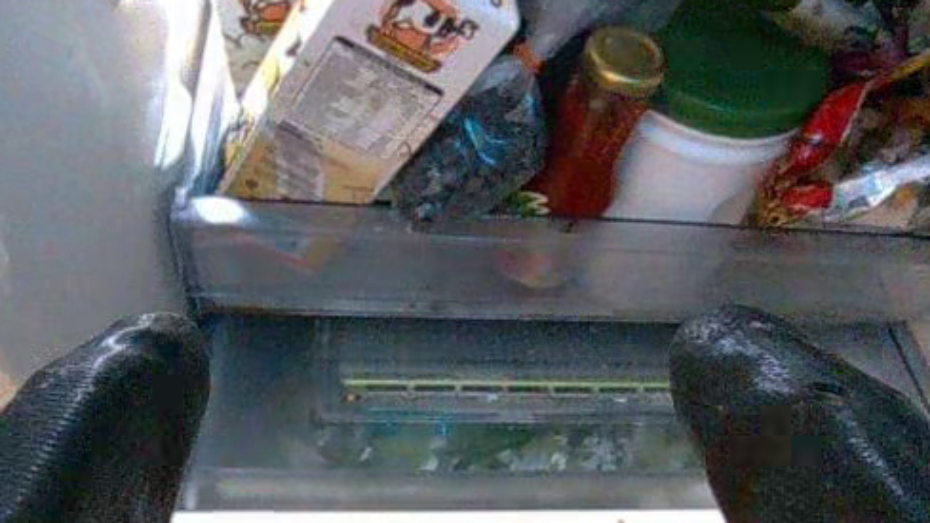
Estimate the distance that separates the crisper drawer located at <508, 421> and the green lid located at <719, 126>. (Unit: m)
They're about 0.202 m apart.
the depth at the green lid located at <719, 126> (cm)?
About 36.0 cm.
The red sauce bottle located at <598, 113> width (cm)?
Somewhere near 3.6 cm.
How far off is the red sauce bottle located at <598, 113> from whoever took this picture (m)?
Maybe 0.350 m.
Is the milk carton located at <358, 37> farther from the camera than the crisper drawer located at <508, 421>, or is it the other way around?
It's the crisper drawer.
